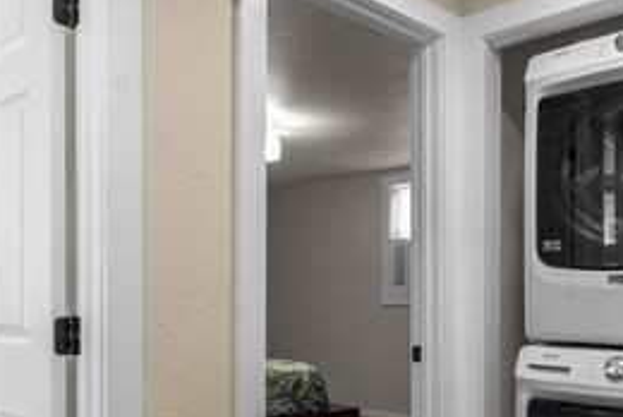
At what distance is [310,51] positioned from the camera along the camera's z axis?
12.3 feet

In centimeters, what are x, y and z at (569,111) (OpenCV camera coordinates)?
(83, -30, 231)

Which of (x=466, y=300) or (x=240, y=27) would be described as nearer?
(x=240, y=27)

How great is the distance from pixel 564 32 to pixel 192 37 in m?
1.56

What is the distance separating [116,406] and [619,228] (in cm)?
154

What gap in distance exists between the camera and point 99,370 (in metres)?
1.55

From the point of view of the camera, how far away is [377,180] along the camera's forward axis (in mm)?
6906

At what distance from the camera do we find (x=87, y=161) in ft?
5.35

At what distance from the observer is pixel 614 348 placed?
209 centimetres

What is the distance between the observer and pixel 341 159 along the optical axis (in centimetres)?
642

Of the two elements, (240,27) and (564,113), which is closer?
(240,27)

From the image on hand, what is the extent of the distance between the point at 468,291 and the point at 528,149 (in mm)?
535

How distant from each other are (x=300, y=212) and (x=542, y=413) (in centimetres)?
551

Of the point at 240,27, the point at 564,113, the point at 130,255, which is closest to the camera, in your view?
the point at 130,255

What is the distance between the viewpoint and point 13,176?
1811 millimetres

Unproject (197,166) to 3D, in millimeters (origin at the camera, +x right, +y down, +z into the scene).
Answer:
(-279, -95, 1787)

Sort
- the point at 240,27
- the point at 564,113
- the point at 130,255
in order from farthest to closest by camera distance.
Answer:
the point at 564,113 > the point at 240,27 > the point at 130,255

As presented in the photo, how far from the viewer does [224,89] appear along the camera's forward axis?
6.13 feet

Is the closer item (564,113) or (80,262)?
(80,262)

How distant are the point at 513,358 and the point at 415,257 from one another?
23.6 inches

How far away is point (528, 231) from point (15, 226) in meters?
1.58

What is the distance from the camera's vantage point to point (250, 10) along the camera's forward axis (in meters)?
1.94

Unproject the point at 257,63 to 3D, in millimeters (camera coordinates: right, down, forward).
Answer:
(-139, -372, 1946)
